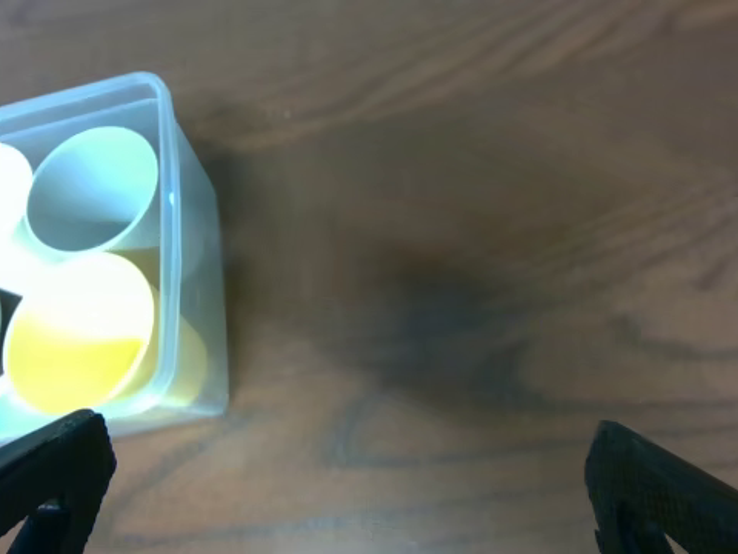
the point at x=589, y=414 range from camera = 264 millimetres
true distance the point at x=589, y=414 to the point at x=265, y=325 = 187 millimetres
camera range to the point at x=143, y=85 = 261 millimetres
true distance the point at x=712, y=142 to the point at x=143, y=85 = 337 millimetres
